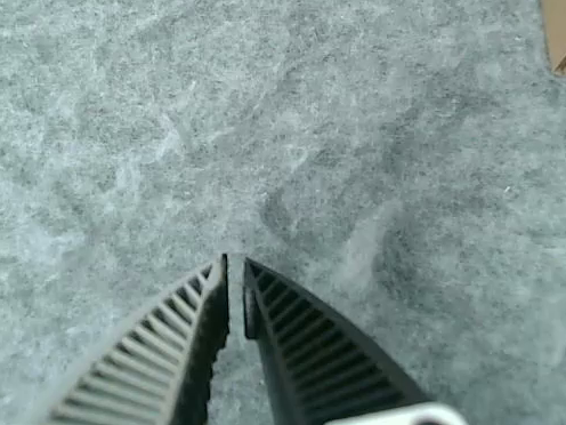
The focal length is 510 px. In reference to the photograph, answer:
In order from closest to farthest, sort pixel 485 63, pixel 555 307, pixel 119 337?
pixel 119 337
pixel 555 307
pixel 485 63

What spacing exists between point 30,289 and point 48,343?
17 mm

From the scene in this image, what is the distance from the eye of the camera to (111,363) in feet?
0.309

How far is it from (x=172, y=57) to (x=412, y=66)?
0.083 m

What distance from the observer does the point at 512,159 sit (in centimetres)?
16.3

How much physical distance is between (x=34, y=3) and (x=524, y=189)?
18.1cm

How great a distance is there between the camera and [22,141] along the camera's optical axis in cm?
17.0

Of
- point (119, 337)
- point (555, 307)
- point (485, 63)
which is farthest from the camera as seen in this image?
point (485, 63)

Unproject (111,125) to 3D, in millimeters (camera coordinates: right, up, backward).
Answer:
(-57, 29, -171)

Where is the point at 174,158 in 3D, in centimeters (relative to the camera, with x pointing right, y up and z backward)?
(-3.5, 1.7, -16.6)

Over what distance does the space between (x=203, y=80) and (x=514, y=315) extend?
0.401 feet

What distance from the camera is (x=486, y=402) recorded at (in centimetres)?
14.0

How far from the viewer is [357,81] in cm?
17.4

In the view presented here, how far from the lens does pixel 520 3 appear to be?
181 mm

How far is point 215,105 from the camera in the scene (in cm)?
17.2

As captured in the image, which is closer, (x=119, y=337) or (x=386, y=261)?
(x=119, y=337)

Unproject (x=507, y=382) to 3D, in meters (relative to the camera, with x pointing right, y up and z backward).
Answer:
(0.061, -0.046, -0.141)

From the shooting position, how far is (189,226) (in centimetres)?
15.8

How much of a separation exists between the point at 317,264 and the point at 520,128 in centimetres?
8.0

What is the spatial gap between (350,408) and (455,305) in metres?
0.075

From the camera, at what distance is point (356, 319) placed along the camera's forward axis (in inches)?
5.81

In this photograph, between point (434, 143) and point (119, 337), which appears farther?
point (434, 143)
